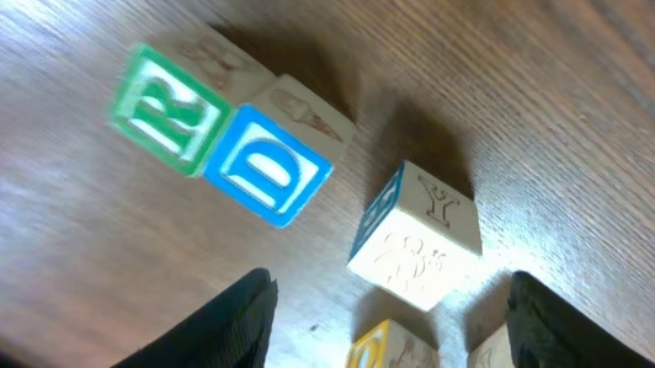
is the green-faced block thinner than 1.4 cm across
no

